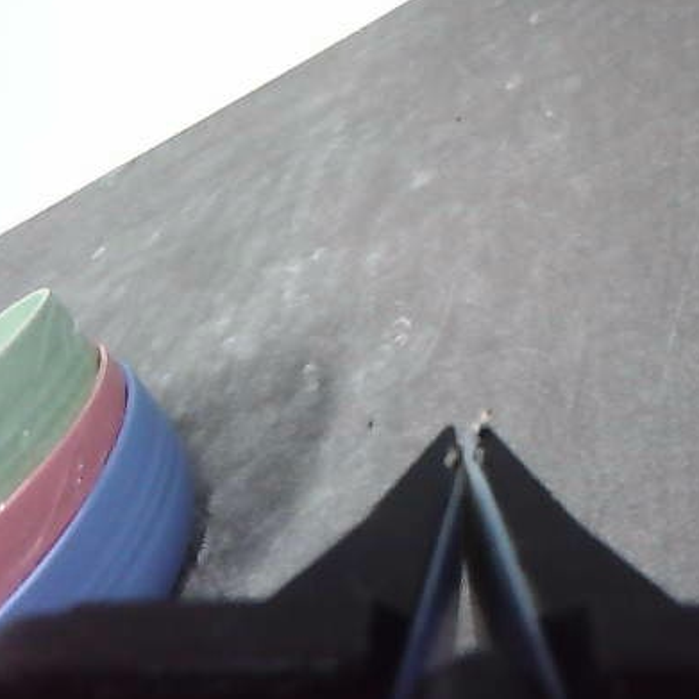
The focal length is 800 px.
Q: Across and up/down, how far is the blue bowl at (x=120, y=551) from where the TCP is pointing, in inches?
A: left by 4.8; down by 4.5
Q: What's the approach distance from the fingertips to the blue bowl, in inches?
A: 4.6
